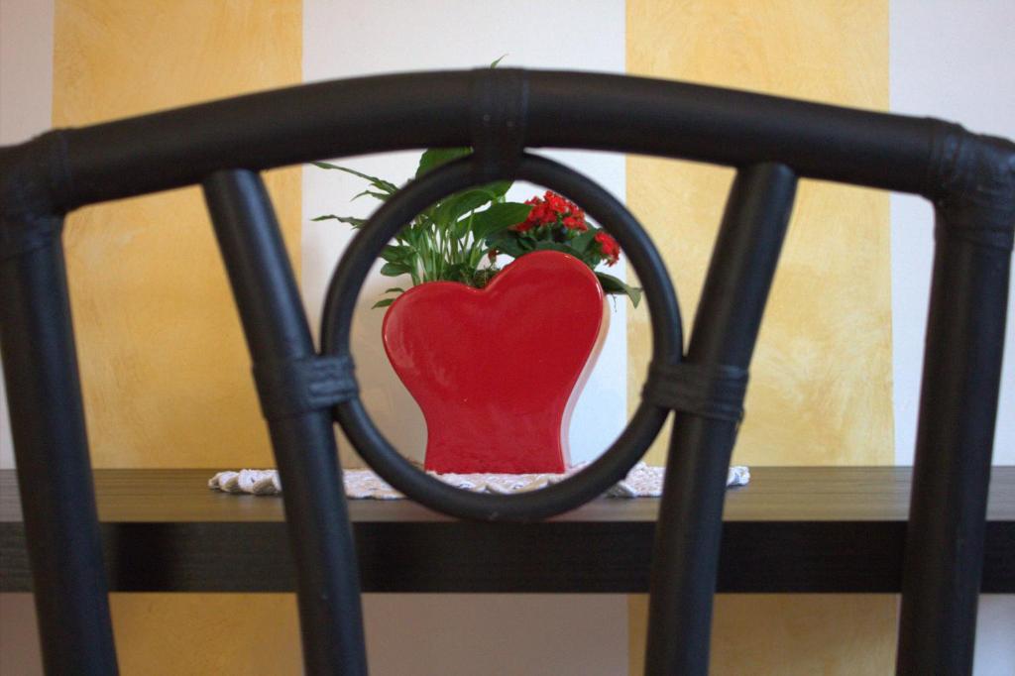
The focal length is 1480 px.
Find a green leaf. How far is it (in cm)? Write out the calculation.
Pixel: (366, 176)
Edges: (312, 163), (396, 188)
Apparent span = sqrt((396 - 312)^2 + (188 - 163)^2) = 88 px
Real span ≈ 7.1 cm
Distance from the camera = focal length * real span / apparent span = 1480 * 7.1 / 88 = 119.4 cm
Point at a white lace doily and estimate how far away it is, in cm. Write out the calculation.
Pixel: (480, 483)
Edges: (208, 483), (748, 479)
Apparent span = sqrt((748 - 208)^2 + (483 - 479)^2) = 540 px
Real span ≈ 37.5 cm
Distance from the camera = focal length * real span / apparent span = 1480 * 37.5 / 540 = 102.8 cm
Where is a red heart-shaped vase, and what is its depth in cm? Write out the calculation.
Pixel: (499, 363)
Edges: (431, 468), (563, 255)
Apparent span = sqrt((563 - 431)^2 + (468 - 255)^2) = 251 px
Real span ≈ 18.3 cm
Distance from the camera = focal length * real span / apparent span = 1480 * 18.3 / 251 = 107.9 cm
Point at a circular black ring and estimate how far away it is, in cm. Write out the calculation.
Pixel: (652, 296)
Edges: (470, 160), (512, 518)
Apparent span = sqrt((512 - 470)^2 + (518 - 160)^2) = 360 px
Real span ≈ 17.3 cm
Distance from the camera = focal length * real span / apparent span = 1480 * 17.3 / 360 = 71.1 cm
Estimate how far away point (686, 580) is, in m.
0.70
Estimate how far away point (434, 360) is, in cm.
108.6
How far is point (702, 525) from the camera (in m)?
0.69
